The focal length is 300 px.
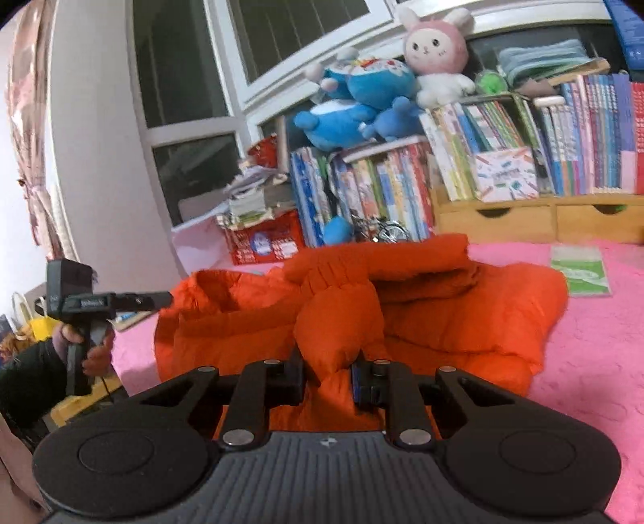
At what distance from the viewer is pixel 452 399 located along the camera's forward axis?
0.231 ft

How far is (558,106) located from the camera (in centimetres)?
33.9

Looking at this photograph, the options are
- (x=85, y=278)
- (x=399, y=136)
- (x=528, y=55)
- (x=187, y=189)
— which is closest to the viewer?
(x=85, y=278)

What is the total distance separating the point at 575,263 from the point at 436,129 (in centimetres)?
38.8

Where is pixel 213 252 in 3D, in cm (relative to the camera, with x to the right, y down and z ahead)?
(-39.0, -8.3, 97.2)

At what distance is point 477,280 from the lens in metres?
0.275

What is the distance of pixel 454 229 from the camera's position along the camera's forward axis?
0.548 meters

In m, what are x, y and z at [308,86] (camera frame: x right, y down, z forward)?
(-0.063, -0.605, 0.818)

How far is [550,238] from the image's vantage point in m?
0.426

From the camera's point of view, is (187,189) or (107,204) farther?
(187,189)

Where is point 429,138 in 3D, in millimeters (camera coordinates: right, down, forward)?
(215, -297, 570)

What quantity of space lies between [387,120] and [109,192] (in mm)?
783

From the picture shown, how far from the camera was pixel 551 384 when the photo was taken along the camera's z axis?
0.187 m

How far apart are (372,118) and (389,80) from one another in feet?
0.342

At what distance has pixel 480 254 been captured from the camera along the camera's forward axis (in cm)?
48.7

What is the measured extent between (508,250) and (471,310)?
0.986ft

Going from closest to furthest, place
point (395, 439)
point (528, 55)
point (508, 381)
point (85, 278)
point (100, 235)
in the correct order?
point (395, 439), point (508, 381), point (85, 278), point (528, 55), point (100, 235)

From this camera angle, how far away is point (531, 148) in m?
0.433

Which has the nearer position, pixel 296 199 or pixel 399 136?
pixel 399 136

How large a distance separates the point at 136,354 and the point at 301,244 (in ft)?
1.611

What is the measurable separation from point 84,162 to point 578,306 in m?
1.121

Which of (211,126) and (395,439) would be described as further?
(211,126)

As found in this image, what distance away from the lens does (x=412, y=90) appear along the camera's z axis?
1.809 feet
